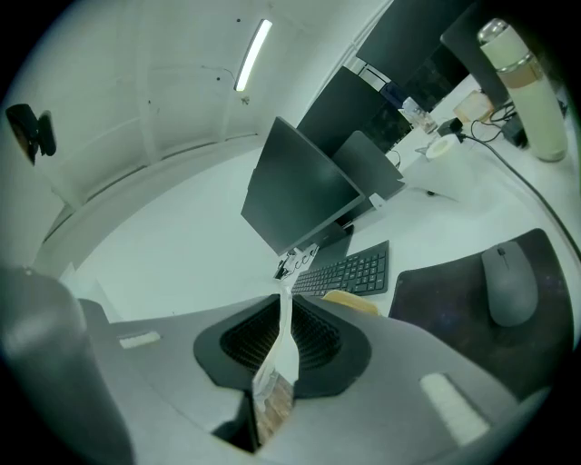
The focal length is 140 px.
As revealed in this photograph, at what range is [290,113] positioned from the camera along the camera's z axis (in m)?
2.237

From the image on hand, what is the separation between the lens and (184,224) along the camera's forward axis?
4.869 feet

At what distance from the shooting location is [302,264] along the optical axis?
2.323 ft

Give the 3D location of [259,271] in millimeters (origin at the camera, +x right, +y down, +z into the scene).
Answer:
(-377, 514, 1646)

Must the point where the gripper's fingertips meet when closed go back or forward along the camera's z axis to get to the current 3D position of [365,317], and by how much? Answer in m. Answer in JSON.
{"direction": "back", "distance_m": 0.042}

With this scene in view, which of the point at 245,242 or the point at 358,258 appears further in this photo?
the point at 245,242

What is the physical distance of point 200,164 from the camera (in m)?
1.946

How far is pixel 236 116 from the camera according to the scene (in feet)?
7.390

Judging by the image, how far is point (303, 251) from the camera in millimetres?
850

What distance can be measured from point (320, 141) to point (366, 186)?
0.272 meters

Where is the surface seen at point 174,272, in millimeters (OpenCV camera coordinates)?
(-1285, 484, 1240)

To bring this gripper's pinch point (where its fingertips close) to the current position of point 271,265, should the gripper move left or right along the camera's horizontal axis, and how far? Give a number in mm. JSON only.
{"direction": "left", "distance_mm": 221}

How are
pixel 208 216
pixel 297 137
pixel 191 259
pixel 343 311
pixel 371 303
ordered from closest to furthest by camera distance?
1. pixel 343 311
2. pixel 371 303
3. pixel 297 137
4. pixel 191 259
5. pixel 208 216

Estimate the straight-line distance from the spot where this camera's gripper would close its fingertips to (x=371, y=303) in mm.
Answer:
160

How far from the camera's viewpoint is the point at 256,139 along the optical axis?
283.7 cm

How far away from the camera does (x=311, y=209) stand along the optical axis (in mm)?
415

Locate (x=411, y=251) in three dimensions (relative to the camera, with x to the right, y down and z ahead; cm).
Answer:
(24.4, 4.3, 22.0)

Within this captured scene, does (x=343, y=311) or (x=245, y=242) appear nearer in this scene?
(x=343, y=311)

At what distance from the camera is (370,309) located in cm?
18.6

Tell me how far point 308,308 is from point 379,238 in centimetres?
34.8

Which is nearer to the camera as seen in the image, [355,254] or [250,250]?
[355,254]

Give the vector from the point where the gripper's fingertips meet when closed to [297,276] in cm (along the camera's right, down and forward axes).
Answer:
(4.5, 17.8, 55.0)

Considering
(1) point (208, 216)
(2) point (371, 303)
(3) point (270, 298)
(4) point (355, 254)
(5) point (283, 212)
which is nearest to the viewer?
(3) point (270, 298)

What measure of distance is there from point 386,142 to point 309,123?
0.322m

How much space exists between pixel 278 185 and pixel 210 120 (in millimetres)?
2798

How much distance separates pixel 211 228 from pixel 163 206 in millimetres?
761

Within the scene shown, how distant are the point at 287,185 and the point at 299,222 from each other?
133 mm
